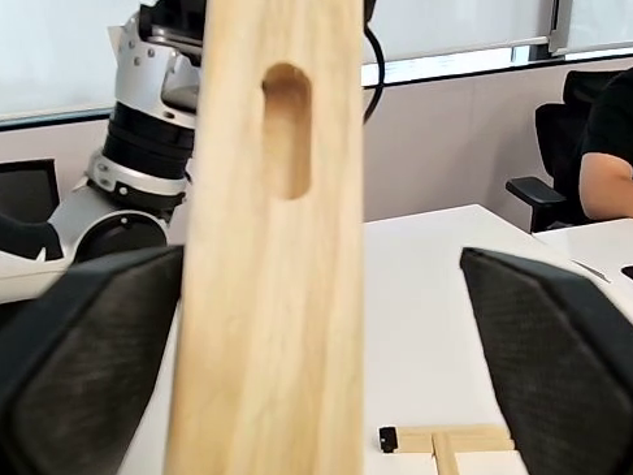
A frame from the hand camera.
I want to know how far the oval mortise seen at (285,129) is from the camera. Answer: around 9.5 centimeters
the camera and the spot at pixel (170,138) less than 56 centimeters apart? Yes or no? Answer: yes
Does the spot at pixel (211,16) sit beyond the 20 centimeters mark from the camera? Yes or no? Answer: no
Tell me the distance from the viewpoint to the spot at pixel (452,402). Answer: around 41.9 centimeters
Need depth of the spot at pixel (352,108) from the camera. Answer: around 9.5 centimeters
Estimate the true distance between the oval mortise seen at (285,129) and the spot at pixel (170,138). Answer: around 22.9 centimeters
